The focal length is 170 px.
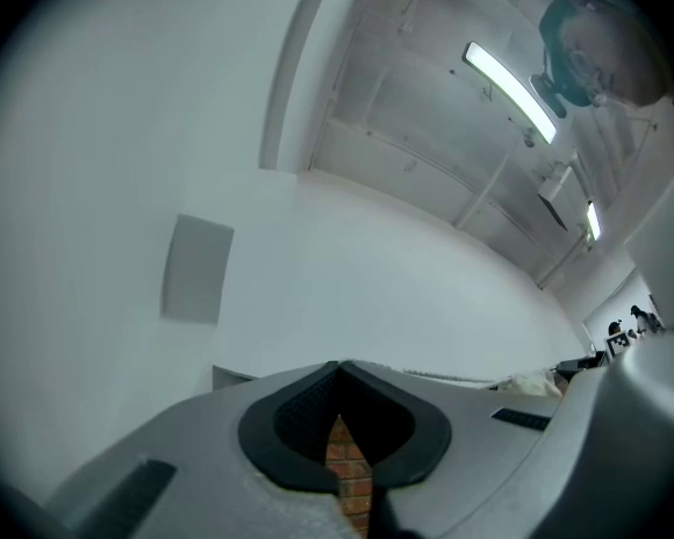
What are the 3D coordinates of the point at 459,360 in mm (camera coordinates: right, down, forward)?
(463, 341, 536)

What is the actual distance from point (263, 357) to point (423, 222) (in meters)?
1.584

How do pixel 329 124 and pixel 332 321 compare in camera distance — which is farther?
pixel 329 124

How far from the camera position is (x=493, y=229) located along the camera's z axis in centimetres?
184.3

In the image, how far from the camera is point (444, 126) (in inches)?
51.38

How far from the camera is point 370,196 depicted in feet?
4.738

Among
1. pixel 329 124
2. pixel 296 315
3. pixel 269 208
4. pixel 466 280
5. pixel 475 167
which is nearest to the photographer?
pixel 296 315

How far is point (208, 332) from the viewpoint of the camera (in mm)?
321

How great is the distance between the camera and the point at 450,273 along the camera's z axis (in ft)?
3.195

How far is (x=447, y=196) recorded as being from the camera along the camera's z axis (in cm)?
165.3

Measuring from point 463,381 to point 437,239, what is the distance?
108.8cm

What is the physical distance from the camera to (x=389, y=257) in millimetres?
850

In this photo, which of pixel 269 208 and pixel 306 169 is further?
pixel 306 169

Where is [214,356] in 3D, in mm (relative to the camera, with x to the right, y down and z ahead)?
(-278, 196, 323)

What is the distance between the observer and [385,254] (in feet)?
2.787

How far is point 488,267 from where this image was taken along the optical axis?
53.67 inches

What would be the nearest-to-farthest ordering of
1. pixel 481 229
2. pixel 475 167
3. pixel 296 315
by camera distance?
pixel 296 315, pixel 475 167, pixel 481 229

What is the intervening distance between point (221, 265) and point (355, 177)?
1.631 m

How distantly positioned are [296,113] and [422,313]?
108.0 cm

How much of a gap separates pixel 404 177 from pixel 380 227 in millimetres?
924

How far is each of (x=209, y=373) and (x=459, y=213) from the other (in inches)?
94.97

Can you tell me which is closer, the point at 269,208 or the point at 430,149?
the point at 269,208

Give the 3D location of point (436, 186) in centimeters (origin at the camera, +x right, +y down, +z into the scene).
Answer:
(103.3, -87.0, 159.6)
